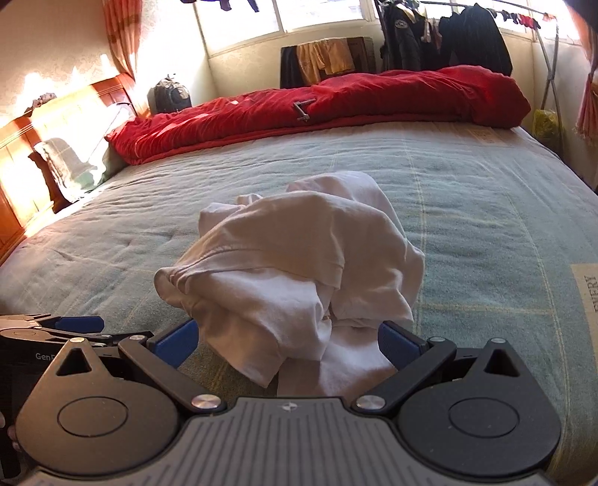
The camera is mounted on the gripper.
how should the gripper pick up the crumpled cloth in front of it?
pinch a raised fold and lift
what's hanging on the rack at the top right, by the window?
Dark clothes, including what look like jackets, are hanging there.
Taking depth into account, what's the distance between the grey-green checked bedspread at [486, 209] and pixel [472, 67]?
76.2 centimeters
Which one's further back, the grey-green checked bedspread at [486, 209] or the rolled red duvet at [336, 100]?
The rolled red duvet
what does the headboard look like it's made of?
It looks like it's made of wood.
